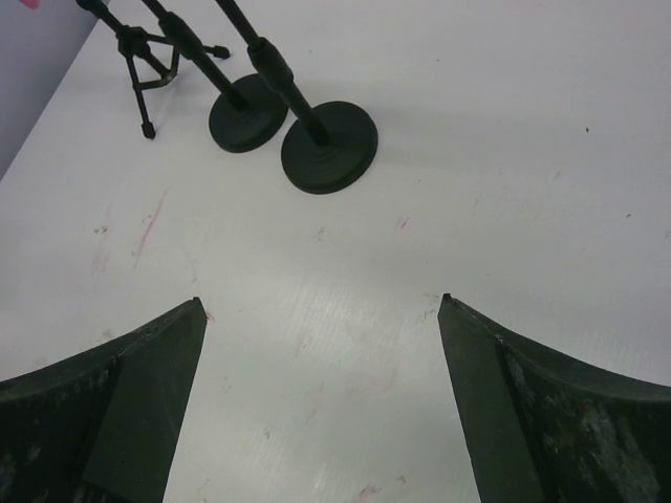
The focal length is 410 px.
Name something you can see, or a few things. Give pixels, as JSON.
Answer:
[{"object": "tripod", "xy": [142, 64]}]

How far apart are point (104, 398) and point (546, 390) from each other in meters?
0.087

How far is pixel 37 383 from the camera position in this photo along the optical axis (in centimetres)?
7.7

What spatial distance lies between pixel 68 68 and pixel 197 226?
0.566 m

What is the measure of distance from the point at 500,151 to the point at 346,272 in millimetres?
182

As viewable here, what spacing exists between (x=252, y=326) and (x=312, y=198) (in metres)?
0.147

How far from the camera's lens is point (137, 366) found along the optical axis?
98 millimetres

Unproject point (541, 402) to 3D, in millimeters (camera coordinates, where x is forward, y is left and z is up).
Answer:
(76, -38, -28)

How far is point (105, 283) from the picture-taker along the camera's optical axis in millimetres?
513

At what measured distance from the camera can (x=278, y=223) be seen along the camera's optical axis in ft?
1.458

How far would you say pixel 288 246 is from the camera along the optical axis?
1.409 ft

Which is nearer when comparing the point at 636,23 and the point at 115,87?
the point at 636,23

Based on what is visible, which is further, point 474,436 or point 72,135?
point 72,135

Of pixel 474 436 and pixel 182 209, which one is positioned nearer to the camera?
pixel 474 436

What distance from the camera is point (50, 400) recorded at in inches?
2.71

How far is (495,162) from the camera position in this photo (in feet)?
1.237

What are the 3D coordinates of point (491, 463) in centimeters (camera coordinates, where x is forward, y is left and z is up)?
(10.1, -3.8, -5.2)

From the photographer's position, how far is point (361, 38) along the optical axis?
0.494 metres
